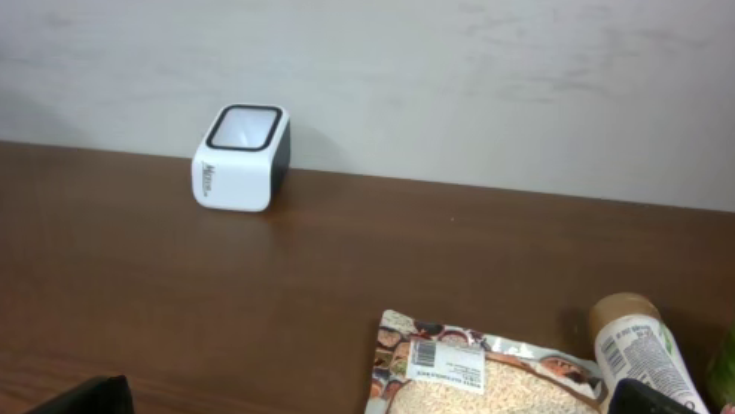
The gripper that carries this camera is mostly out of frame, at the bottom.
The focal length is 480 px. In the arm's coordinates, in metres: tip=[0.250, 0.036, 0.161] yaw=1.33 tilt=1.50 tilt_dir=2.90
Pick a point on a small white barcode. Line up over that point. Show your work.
Small white barcode: pixel (424, 356)
Spot straight below the gripper: below the image
Offset right in the image ~ 0.044 m
Offset up in the image ~ 0.168 m
Image right, in the arm's axes = (cos(yaw), sin(yaw)) = (cos(1.33), sin(1.33)) = (0.238, 0.971)
Image up, in the arm's axes = (-sin(yaw), cos(yaw)) = (-0.971, 0.238)
Move = offset right * image right + offset up * image up = 0.044 * (0.238, 0.971) + 0.168 * (-0.971, 0.238) = (-0.153, 0.083) m
Target = tip + move = (0.250, 0.036) + (-0.153, 0.083) = (0.097, 0.119) m
Length of the move = sqrt((-0.153)**2 + 0.083**2) = 0.174 m
Lined up already (within 0.02 m)? 0.174 >= 0.02, so no
